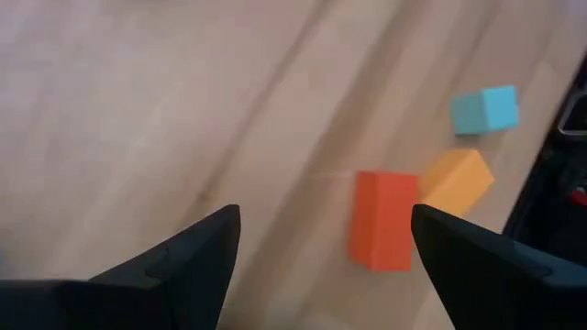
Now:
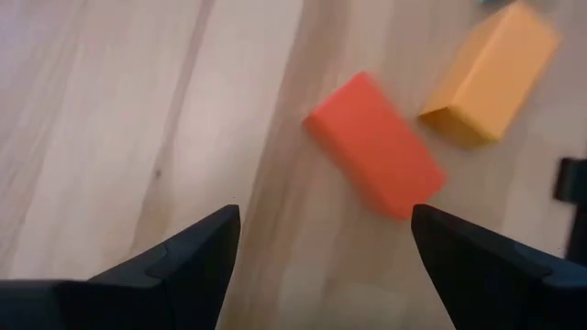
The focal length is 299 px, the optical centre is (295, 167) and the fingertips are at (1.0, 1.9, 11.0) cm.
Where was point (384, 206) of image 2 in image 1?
[369, 257]
